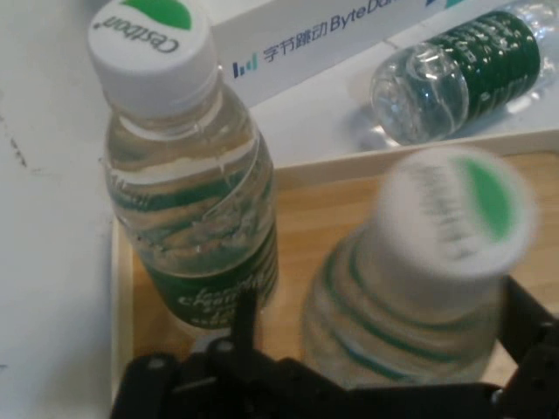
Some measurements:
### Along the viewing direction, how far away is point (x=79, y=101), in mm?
around 377 mm

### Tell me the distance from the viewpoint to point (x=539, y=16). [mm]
around 359 mm

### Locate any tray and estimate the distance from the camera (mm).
(x=322, y=218), 330 mm

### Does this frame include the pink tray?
no

